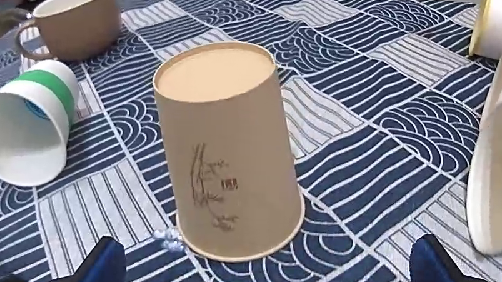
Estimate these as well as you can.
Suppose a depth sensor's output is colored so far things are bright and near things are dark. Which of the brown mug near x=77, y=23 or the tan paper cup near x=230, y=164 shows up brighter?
the brown mug
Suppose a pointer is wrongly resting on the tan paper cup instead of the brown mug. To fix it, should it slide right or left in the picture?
left
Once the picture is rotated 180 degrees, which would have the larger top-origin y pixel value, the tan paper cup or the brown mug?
the brown mug
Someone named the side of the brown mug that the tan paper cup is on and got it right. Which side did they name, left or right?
right
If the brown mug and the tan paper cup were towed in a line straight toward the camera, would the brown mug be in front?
no
